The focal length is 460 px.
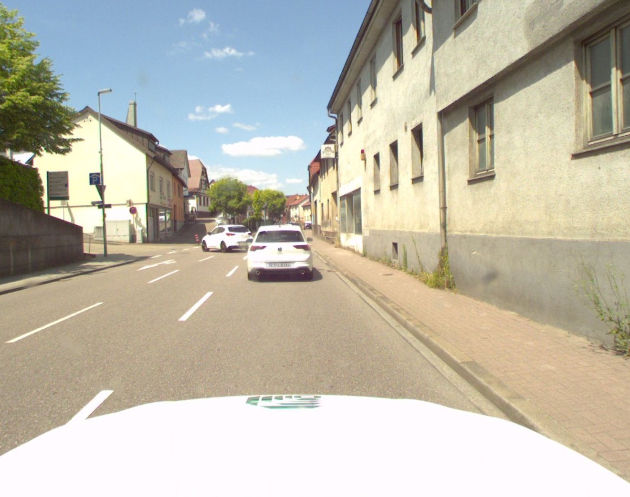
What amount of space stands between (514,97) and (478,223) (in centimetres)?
202

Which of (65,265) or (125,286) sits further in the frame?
(65,265)

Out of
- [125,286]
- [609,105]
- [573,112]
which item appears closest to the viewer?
[609,105]

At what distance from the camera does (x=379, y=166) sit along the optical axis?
50.3ft

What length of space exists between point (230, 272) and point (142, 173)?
24594 millimetres

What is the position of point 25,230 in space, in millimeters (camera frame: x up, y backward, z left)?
(598, -15314, 10119)

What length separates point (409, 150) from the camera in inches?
451

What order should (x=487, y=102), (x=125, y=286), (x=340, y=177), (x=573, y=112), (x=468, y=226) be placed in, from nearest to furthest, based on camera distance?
(x=573, y=112)
(x=487, y=102)
(x=468, y=226)
(x=125, y=286)
(x=340, y=177)

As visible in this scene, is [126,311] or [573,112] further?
[126,311]

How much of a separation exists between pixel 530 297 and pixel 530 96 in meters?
2.53

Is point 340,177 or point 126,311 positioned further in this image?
point 340,177

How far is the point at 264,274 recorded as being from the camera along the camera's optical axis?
1166 centimetres

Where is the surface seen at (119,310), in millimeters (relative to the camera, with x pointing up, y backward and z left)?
(-1054, -7826, 3410)

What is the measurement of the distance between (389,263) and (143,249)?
2028 cm

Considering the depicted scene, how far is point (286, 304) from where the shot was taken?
8504 mm

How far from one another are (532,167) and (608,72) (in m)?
1.47

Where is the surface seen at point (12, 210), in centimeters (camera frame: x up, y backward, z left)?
(125, -1451, 1007)

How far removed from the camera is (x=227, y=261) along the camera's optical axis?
59.7 feet

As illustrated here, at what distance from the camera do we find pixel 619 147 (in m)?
4.60

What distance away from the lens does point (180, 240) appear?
4248cm

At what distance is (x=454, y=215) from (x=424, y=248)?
2.00 metres

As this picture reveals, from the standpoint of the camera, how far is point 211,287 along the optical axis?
10.8m

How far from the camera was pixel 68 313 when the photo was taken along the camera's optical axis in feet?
25.2
